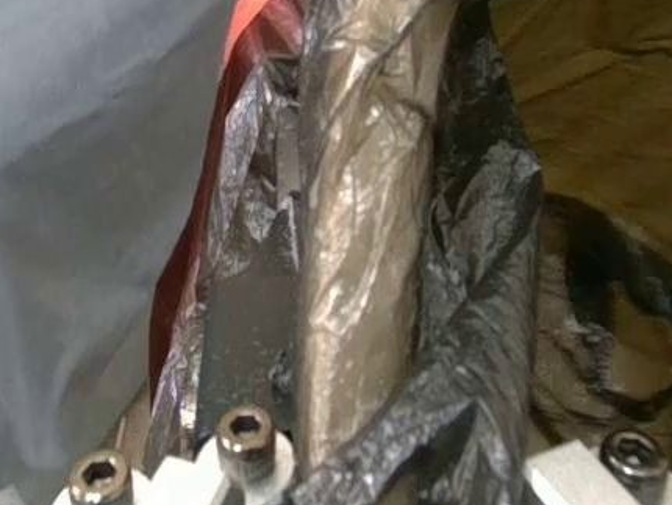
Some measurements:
the spot at <21, 426> depth (from camera) ... 460 millimetres.
distance from camera to the spot at <11, 408> ... 452 millimetres.
the spot at <263, 130> to the spot at <108, 189> straight line ... 385 millimetres.
measured depth of the spot at <107, 121> ... 490 millimetres.
the spot at <63, 96> z distance from camera ... 464 millimetres.
closer: the spot at <108, 189> or the spot at <263, 130> ... The spot at <263, 130>.
